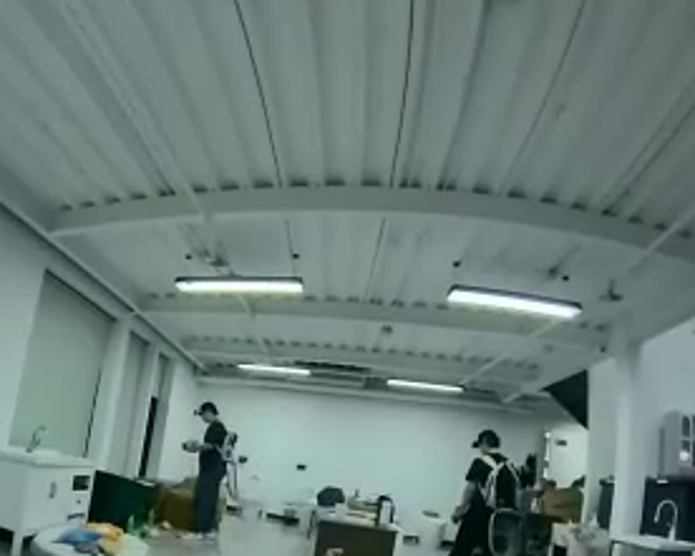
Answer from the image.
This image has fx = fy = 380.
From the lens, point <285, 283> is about 11.1 ft away.
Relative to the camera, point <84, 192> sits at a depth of 8.4 ft.
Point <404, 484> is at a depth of 17.0 ft.
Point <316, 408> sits 17.9 ft from the camera.
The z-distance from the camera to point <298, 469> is 16.4 ft.
